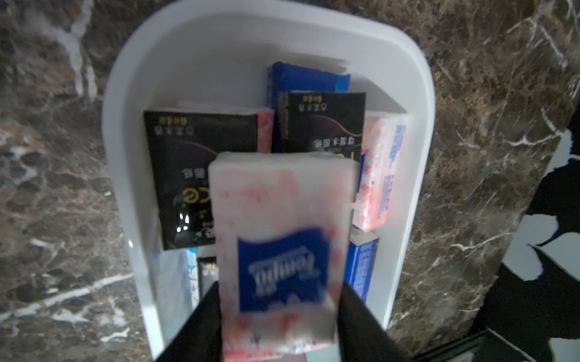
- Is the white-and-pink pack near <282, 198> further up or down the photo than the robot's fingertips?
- up
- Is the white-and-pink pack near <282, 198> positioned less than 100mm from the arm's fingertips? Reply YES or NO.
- YES
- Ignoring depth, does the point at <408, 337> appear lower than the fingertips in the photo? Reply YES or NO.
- YES
